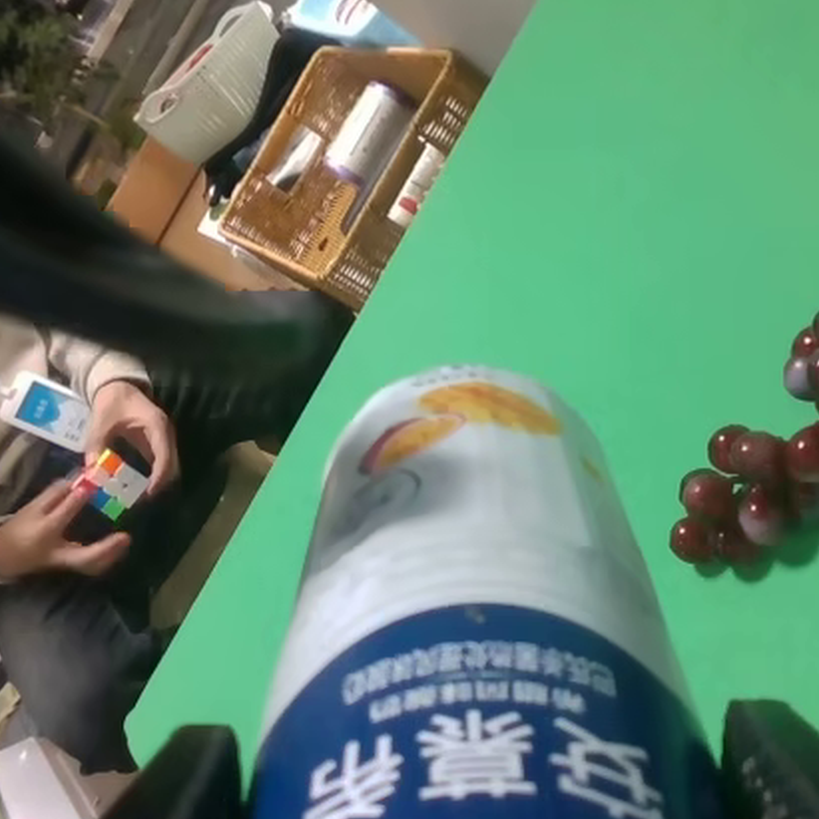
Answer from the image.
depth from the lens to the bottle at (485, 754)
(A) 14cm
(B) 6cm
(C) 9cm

(C) 9cm

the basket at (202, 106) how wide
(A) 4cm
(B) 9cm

(B) 9cm

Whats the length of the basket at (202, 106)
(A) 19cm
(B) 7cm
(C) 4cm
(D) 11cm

(A) 19cm

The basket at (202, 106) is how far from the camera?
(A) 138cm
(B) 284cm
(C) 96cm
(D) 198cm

(A) 138cm

